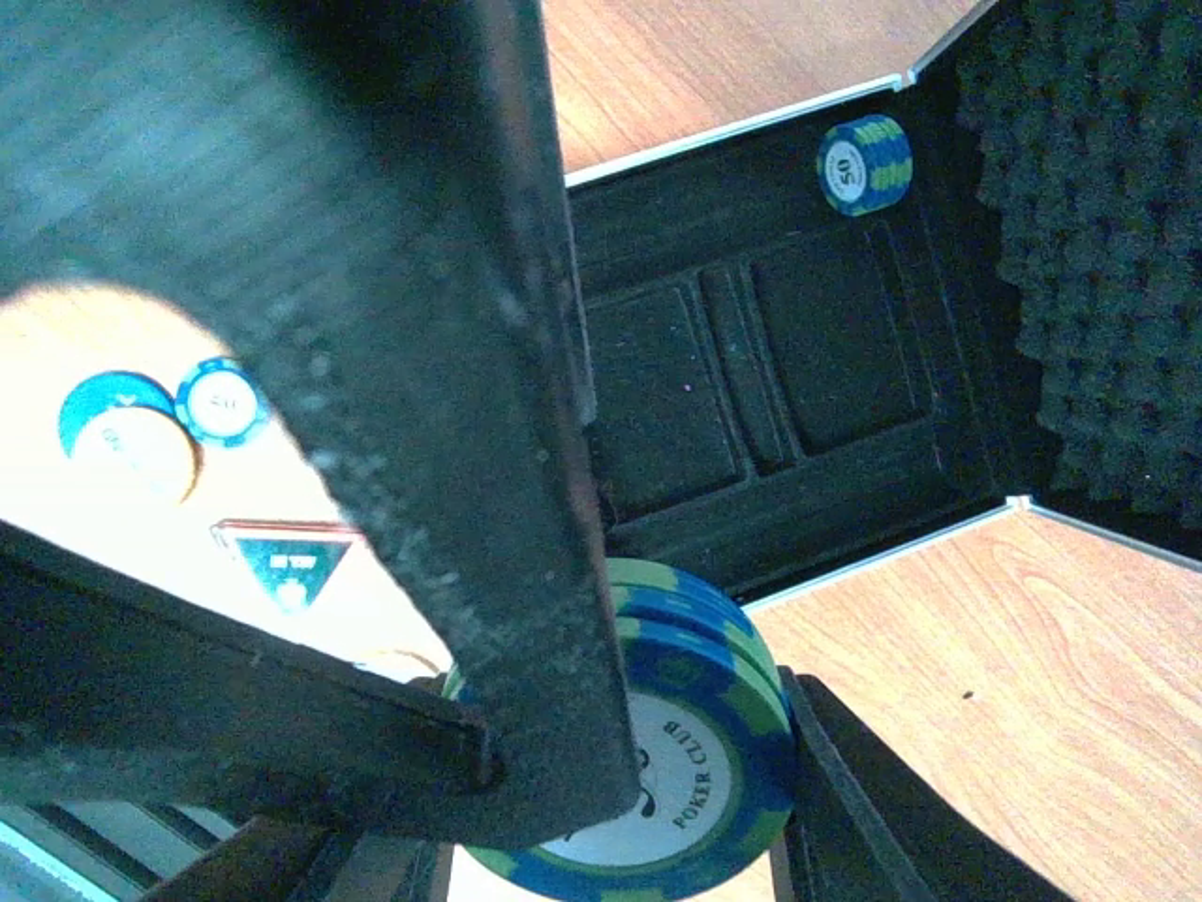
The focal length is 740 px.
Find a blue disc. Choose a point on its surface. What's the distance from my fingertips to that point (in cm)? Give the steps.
Where the fingertips would meet: at (610, 710), depth ≈ 9.5 cm
Blue disc: at (109, 389), depth ≈ 31.2 cm
Forward = object depth − fingertip depth = 31.2 − 9.5 = 21.7 cm
Right of the fingertips ≈ -21.2 cm
Down from the fingertips ≈ -5.9 cm
Straight-line distance = √(forward² + right² + down²) = √(21.7² + (-21.2)² + (-5.9)²) = 30.9 cm
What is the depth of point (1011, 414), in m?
0.33
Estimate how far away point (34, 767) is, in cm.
4.4
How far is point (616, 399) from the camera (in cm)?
33.8
